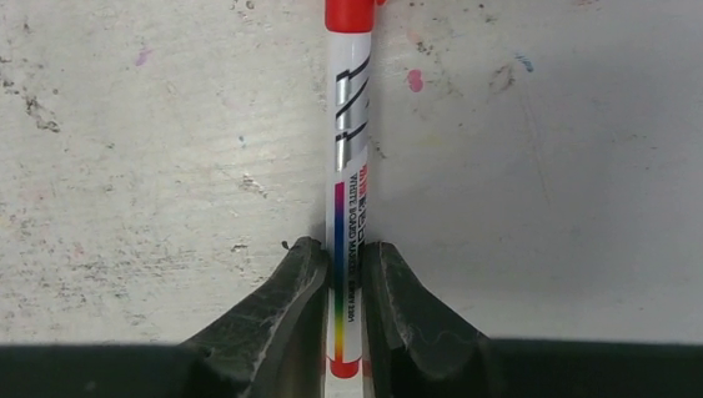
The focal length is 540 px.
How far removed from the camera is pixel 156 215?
15.5cm

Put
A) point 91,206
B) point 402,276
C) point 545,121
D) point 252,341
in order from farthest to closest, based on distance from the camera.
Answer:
point 91,206 → point 545,121 → point 402,276 → point 252,341

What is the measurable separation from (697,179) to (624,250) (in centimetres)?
2.5

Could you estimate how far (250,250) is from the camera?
0.513 feet

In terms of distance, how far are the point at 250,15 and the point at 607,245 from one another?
0.358 feet

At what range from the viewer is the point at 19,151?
0.151 metres

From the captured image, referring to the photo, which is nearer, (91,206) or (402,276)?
(402,276)

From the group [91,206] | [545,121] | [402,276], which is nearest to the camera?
[402,276]

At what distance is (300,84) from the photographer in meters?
0.134

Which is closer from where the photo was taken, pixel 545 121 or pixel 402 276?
pixel 402 276

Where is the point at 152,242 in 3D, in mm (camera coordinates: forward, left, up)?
(159, 58, -13)

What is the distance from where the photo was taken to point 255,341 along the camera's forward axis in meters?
0.077

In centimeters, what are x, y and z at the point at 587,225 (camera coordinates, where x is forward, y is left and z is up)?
(14.2, -6.2, -0.7)

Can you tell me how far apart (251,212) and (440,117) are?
58 mm

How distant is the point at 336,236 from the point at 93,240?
0.076 meters

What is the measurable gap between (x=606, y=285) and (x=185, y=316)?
124 mm

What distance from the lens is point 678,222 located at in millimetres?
139

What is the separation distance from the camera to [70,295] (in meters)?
0.171

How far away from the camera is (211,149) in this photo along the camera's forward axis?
0.144 m

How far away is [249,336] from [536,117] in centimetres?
8.9

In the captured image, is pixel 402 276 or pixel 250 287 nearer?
pixel 402 276

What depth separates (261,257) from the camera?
0.157 m

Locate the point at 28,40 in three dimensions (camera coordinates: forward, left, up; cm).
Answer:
(13.7, 8.3, 4.0)
